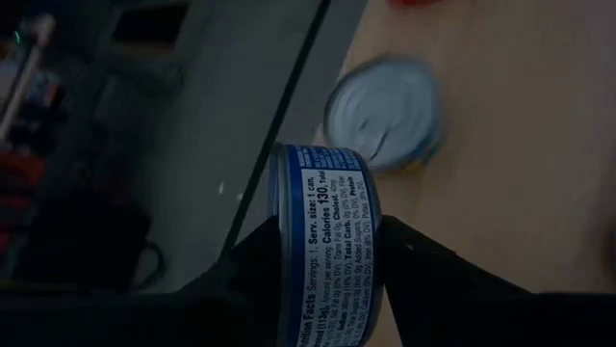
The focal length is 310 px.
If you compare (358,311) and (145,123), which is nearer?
(358,311)

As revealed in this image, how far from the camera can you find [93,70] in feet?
8.77

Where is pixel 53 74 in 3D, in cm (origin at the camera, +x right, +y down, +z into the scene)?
(-208.0, -82.3, 249.6)

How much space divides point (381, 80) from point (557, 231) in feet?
0.46

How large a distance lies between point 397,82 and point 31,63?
2.54 meters

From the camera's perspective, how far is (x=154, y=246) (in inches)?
82.69

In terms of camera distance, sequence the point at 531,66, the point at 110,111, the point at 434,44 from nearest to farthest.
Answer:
the point at 531,66
the point at 434,44
the point at 110,111

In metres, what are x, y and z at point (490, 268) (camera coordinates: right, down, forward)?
(0.107, 0.054, 0.183)

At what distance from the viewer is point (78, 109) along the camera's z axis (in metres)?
2.51

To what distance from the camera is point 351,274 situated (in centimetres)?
8.9

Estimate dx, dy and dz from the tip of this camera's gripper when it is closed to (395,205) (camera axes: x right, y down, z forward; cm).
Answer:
(5.2, 0.2, 11.7)

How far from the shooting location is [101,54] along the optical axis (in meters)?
2.76

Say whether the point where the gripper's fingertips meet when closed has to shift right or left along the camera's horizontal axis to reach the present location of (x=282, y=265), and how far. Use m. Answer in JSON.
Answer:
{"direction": "left", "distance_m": 0.017}

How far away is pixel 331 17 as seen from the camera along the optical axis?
1.71 metres

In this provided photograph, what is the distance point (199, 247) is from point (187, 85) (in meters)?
1.29

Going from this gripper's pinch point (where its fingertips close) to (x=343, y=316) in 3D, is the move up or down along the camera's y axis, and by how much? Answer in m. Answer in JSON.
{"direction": "down", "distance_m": 0.022}

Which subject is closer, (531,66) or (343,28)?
(531,66)

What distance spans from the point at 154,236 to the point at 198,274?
0.56 metres

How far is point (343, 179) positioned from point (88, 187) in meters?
3.00

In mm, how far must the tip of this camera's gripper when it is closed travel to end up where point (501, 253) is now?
128

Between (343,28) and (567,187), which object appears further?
(343,28)

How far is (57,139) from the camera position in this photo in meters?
2.38

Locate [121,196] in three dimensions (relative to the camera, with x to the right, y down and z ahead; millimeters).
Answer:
(-1550, 162, 2545)

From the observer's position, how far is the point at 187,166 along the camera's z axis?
2.13 m

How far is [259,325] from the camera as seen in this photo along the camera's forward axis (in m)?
0.06

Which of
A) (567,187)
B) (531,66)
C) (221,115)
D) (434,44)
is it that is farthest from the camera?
(221,115)

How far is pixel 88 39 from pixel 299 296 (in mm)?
3522
